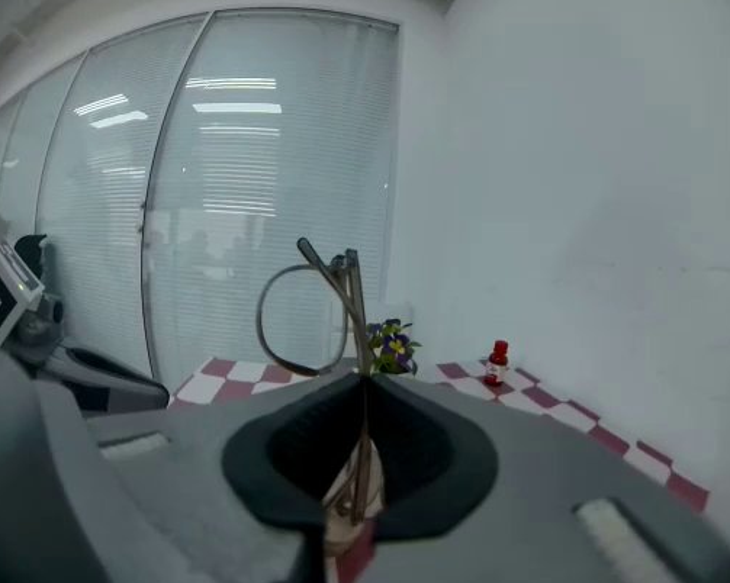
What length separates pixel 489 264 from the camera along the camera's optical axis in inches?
25.79

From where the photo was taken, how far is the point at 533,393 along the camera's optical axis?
408mm

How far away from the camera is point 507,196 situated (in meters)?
0.560

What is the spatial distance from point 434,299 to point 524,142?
2.251 feet

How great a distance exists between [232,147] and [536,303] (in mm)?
1205

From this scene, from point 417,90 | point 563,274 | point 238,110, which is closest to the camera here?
point 563,274

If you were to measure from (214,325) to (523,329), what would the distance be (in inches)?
44.42

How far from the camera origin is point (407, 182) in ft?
2.779

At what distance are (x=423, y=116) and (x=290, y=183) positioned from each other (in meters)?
0.678

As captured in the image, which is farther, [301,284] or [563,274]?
[301,284]

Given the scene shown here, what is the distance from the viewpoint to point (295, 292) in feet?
2.879

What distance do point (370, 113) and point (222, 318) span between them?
1.111 metres

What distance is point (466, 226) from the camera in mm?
768

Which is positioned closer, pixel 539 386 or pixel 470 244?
pixel 539 386

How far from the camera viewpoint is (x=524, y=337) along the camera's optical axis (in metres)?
0.516

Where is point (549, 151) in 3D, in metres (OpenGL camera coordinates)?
(0.481, 0.350, -0.394)

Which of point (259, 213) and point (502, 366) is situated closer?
point (502, 366)

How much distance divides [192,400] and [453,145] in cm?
120.4

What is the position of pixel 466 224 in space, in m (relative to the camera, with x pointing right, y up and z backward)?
(0.390, 0.253, -0.764)

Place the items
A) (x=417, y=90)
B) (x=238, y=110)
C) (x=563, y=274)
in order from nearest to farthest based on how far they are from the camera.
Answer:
(x=563, y=274)
(x=238, y=110)
(x=417, y=90)

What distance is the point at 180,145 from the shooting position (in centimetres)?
66.1

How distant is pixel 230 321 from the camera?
2.803ft

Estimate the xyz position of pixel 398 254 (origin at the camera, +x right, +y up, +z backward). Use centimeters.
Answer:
(14.0, 15.4, -89.8)
